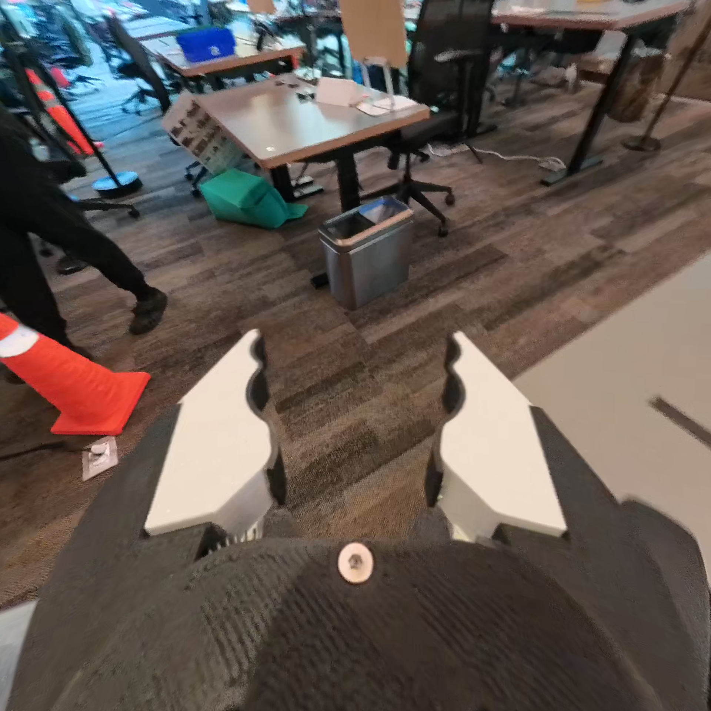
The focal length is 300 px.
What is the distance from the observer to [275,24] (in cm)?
423.1

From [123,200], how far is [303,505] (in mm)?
3059

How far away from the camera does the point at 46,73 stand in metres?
2.06

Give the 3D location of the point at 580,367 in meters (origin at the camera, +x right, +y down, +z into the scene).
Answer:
(0.367, 0.019, 0.487)

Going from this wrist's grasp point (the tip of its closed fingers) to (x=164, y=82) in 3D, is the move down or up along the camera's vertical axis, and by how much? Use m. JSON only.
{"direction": "up", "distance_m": 2.020}

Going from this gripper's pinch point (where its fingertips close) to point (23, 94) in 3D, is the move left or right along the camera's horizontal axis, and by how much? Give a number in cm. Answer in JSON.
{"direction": "left", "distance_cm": 182.2}

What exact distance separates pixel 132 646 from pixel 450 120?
196.4cm

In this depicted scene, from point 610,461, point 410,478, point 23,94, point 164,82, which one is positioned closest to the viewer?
point 610,461

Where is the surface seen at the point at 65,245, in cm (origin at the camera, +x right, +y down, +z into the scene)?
(-114.2, -43.4, 117.6)

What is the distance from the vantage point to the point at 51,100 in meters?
2.93

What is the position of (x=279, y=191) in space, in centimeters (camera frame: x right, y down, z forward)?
(-56.7, -123.0, 223.4)

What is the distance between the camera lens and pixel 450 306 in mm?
1505

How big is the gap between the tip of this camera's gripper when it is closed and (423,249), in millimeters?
1815

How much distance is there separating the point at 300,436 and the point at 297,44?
2358 mm

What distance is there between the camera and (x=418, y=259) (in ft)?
5.75

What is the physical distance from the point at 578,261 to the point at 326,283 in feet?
4.53

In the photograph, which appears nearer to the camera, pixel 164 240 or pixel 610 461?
pixel 610 461

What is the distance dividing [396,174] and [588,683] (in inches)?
112.33

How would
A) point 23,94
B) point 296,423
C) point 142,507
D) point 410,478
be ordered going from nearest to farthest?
point 142,507
point 410,478
point 296,423
point 23,94

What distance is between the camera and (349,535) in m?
0.95

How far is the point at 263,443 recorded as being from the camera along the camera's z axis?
7.6cm

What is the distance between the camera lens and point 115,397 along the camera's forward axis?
1241 mm

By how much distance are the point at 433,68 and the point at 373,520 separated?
216.6 centimetres

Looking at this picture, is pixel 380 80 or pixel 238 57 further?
pixel 380 80

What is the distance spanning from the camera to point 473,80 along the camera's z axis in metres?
1.46

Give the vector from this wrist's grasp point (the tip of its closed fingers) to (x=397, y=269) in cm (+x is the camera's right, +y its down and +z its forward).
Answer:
(21.9, -43.2, 138.6)

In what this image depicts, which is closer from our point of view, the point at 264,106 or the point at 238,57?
the point at 264,106
